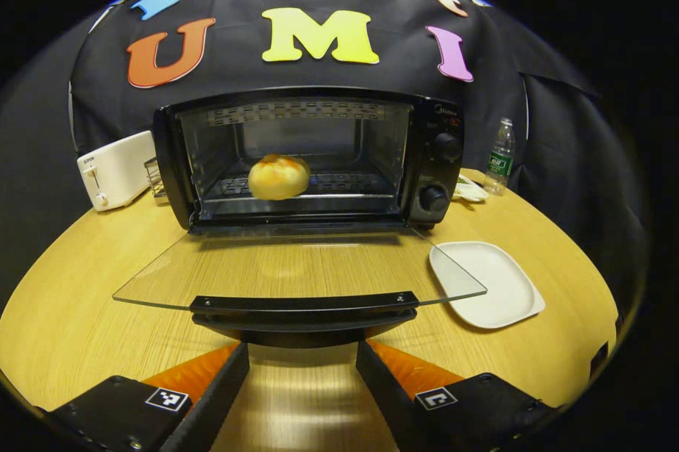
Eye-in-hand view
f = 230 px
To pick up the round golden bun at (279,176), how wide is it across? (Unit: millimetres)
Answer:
Close to 63 mm.
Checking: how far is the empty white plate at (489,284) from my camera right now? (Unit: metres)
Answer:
Its depth is about 0.190 m.
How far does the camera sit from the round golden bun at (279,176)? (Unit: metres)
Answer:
About 0.221 m.
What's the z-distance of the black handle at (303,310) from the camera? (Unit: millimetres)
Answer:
Somewhere near 109 mm.
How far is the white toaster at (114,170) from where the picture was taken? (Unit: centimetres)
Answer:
It's roughly 30.8 cm from the lens.
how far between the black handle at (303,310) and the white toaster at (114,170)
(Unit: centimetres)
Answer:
Somewhere around 45.4 cm.
